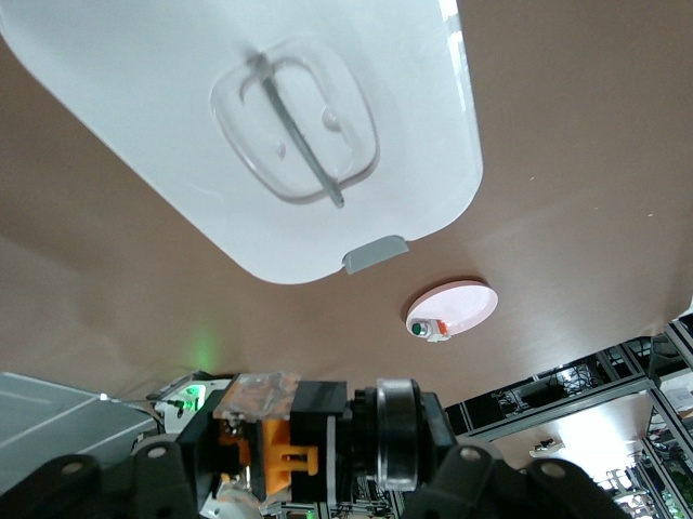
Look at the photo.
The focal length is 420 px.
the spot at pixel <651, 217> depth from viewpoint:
729 millimeters
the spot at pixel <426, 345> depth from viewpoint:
951 millimeters
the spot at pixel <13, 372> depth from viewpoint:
713 millimeters
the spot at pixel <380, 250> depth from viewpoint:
405 millimeters
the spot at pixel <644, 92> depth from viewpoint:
515 millimeters
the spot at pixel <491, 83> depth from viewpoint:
464 millimeters
